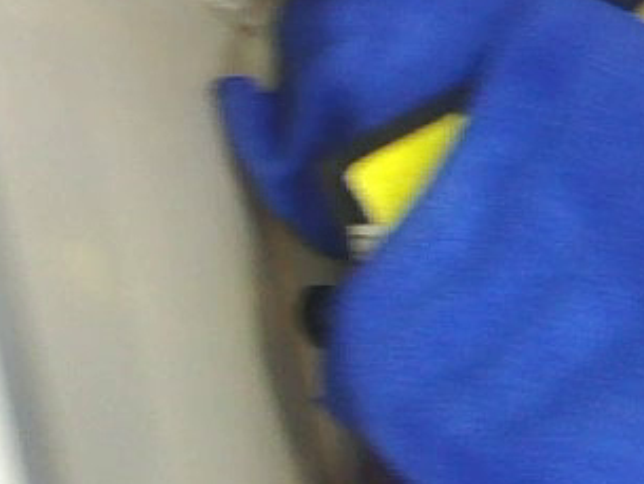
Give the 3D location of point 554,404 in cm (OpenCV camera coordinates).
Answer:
(6.2, 4.3, 28.3)

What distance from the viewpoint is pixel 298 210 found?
0.374 meters

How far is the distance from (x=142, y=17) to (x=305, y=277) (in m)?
0.114

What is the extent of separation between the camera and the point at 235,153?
1.262 feet

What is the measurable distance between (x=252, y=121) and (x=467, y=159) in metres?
0.094

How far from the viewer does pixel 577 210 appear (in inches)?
11.93

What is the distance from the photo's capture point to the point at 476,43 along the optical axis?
0.339 m

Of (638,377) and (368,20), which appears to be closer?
(638,377)

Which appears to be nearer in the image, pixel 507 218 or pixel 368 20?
pixel 507 218

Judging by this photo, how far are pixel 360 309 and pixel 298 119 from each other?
0.084 m

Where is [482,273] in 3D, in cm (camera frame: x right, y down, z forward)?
(4.6, 0.9, 30.4)

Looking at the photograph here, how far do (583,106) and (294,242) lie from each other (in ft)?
0.418

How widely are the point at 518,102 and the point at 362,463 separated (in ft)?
0.452

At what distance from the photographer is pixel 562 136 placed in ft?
1.019

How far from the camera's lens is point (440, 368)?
0.296m

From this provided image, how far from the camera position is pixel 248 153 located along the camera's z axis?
1.241 feet

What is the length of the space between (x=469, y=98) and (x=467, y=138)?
21mm

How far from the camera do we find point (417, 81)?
343mm

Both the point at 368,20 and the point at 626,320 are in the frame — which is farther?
the point at 368,20

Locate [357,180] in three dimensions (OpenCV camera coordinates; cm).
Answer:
(1.1, -2.0, 33.7)

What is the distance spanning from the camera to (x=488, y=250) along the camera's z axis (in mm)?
306
